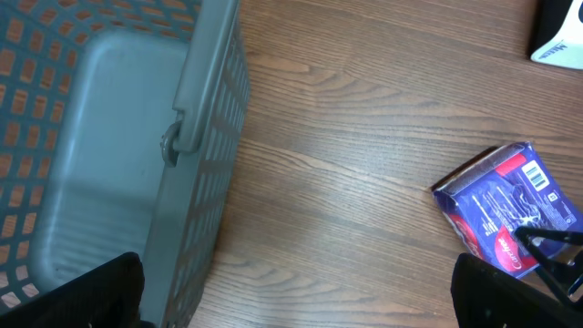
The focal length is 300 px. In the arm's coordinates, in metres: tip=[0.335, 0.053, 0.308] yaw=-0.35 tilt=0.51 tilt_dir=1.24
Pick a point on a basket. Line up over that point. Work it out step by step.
Basket: pixel (107, 195)
Spot straight below the gripper: (294, 201)
Gap right in the picture: about -0.263 m
Gap up in the picture: about 0.006 m
Picture right, in the arm's axes = (cos(yaw), sin(yaw)) = (cos(-0.35), sin(-0.35)) = (0.939, -0.343)
Picture up, in the arm's axes = (-sin(yaw), cos(yaw)) = (0.343, 0.939)
Move = gap right * picture right + gap up * picture up = -0.263 * (0.939, -0.343) + 0.006 * (0.343, 0.939) = (-0.245, 0.096) m
New position = tip + move = (0.335, 0.053) + (-0.245, 0.096) = (0.090, 0.149) m
Distance to move = sqrt((-0.245)^2 + 0.096^2) = 0.263 m
Already lined up (within 0.02 m)? 0.263 >= 0.02, so no
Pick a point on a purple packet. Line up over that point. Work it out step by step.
Purple packet: pixel (503, 195)
Spot straight below the gripper: (294, 201)
Gap right in the picture: about 0.235 m
Gap up in the picture: about 0.013 m
Picture right, in the arm's axes = (cos(yaw), sin(yaw)) = (cos(-0.35), sin(-0.35)) = (0.939, -0.343)
Picture up, in the arm's axes = (-sin(yaw), cos(yaw)) = (0.343, 0.939)
Move = gap right * picture right + gap up * picture up = 0.235 * (0.939, -0.343) + 0.013 * (0.343, 0.939) = (0.225, -0.068) m
New position = tip + move = (0.335, 0.053) + (0.225, -0.068) = (0.560, -0.015) m
Distance to move = sqrt(0.225^2 + (-0.068)^2) = 0.235 m
Already lined up (within 0.02 m)? 0.235 >= 0.02, so no
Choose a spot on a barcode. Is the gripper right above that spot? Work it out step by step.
Barcode: pixel (531, 169)
Spot straight below the gripper: (294, 201)
Gap right in the picture: about 0.265 m
Gap up in the picture: about 0.043 m
Picture right, in the arm's axes = (cos(yaw), sin(yaw)) = (cos(-0.35), sin(-0.35)) = (0.939, -0.343)
Picture up, in the arm's axes = (-sin(yaw), cos(yaw)) = (0.343, 0.939)
Move = gap right * picture right + gap up * picture up = 0.265 * (0.939, -0.343) + 0.043 * (0.343, 0.939) = (0.264, -0.051) m
New position = tip + move = (0.335, 0.053) + (0.264, -0.051) = (0.599, 0.002) m
Distance to move = sqrt(0.264^2 + (-0.051)^2) = 0.269 m
Lined up (within 0.02 m)? 0.269 >= 0.02, so no
